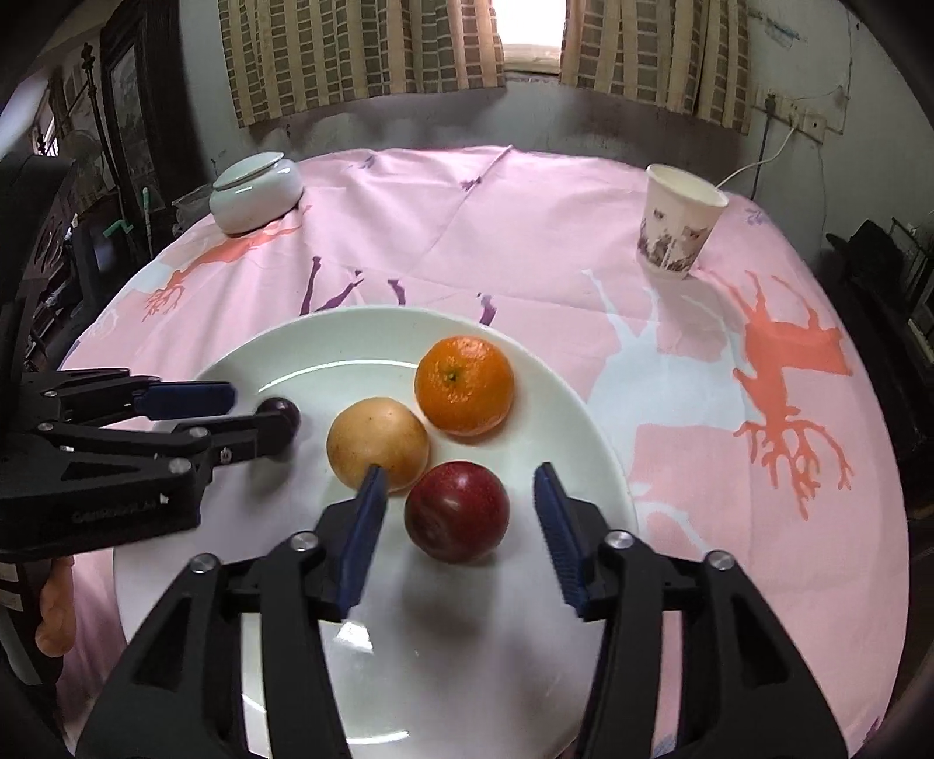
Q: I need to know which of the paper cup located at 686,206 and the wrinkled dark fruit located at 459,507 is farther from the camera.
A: paper cup
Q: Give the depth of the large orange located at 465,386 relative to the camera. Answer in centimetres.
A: 15.2
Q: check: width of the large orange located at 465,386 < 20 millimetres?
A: No.
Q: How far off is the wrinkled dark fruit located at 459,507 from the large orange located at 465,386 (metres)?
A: 0.056
